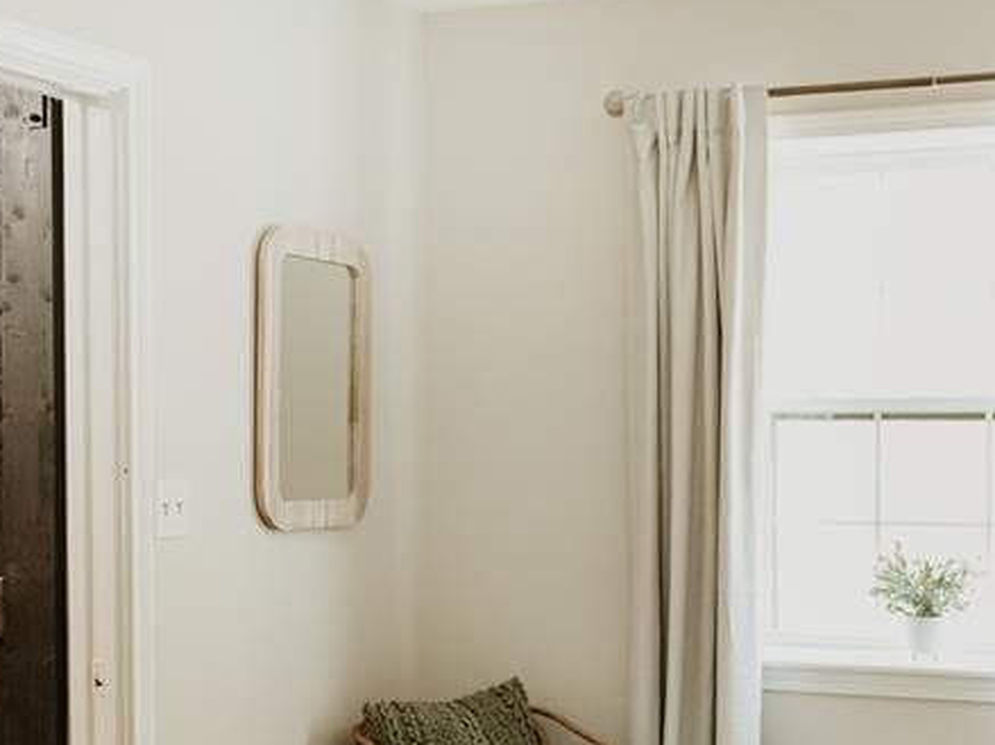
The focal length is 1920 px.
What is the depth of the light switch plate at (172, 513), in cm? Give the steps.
Endpoints: (172, 481), (172, 539)
Physical span ≈ 11.9 cm
Apparent span = 539 - 481 = 58 px
Depth = focal length × physical span / apparent span = 1920 × 11.9 / 58 = 393.9 cm
